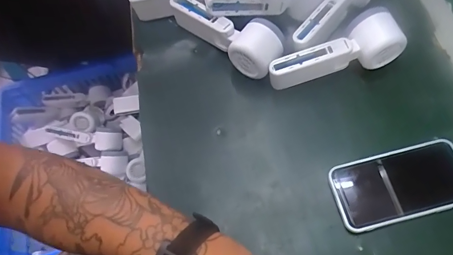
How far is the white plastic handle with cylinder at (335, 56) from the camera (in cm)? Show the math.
Opposite edges: (274, 89), (397, 23)
Physical size ≈ 16.8 cm
Size in pixels = √((397 − 274)² + (89 − 23)²) = 140 px
Focal length ≈ 340 px
Distance = focal length × physical size ÷ size in pixels = 340 × 16.8 ÷ 140 = 40.8 cm
